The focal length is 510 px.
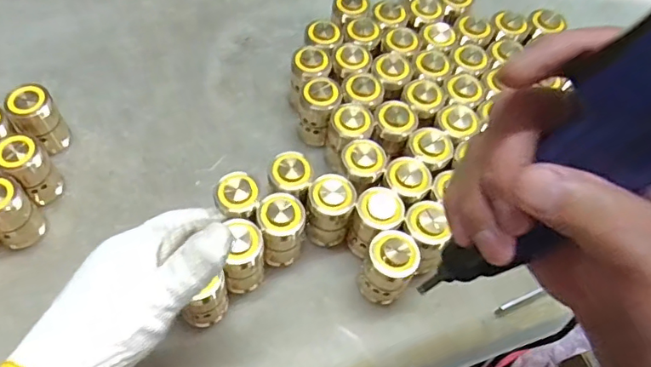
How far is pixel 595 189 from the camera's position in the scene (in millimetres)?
182

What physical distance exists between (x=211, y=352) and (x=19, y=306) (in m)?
0.164

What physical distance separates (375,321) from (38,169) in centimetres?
31.3

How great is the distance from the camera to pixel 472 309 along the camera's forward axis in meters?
0.441

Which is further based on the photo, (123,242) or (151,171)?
(151,171)

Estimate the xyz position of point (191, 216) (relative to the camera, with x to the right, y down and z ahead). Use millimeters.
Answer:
(-98, 24, 367)

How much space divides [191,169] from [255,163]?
62mm

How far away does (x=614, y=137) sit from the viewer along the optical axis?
0.187m

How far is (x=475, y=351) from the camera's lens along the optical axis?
419 millimetres

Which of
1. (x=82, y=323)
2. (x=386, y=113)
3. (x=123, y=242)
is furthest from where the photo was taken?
(x=386, y=113)

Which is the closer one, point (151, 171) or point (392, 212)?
point (392, 212)

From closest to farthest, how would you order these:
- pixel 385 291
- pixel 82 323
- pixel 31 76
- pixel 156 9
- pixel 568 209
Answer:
pixel 568 209
pixel 82 323
pixel 385 291
pixel 31 76
pixel 156 9

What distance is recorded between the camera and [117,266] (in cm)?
31.9

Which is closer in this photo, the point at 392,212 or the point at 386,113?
the point at 392,212

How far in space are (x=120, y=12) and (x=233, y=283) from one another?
0.354 metres

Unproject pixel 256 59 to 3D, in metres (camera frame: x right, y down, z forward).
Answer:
(-0.076, -0.137, 0.557)

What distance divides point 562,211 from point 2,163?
40.8 centimetres

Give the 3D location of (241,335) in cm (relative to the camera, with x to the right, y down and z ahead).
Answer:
(-6.7, 12.0, 40.2)

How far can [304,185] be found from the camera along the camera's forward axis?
42.6cm

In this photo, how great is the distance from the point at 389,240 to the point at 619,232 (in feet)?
0.716

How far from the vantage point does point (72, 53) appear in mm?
530

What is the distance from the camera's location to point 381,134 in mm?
468

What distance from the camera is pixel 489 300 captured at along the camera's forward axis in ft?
1.429
